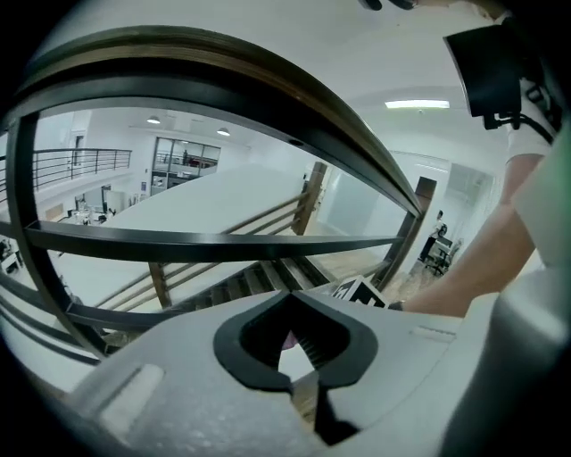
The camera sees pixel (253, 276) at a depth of 1.75 metres.
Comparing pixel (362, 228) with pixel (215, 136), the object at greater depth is pixel (215, 136).
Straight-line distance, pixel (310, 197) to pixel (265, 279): 1.31 metres.
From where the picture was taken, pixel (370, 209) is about 2.76 metres away.
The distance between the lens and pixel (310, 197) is 1.91 metres.
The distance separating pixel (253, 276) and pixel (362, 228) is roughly 2.60 metres.
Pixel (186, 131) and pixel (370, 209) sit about 6.28 metres from each other.
